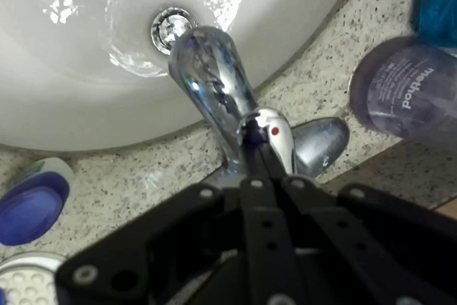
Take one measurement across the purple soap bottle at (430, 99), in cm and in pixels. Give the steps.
Physical size: about 6.3 cm
Edges: (420, 139), (444, 51)
Apparent size = sqrt((444 - 420)^2 + (139 - 51)^2) = 91 px
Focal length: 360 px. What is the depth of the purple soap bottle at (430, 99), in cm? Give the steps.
Distance = focal length * physical size / apparent size = 360 * 6.3 / 91 = 24.9 cm
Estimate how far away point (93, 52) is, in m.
0.290
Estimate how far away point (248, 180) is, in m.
0.130
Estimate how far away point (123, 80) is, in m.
0.296
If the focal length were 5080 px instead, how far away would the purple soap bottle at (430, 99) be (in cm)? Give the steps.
Distance = focal length * physical size / apparent size = 5080 * 6.3 / 91 = 351.7 cm
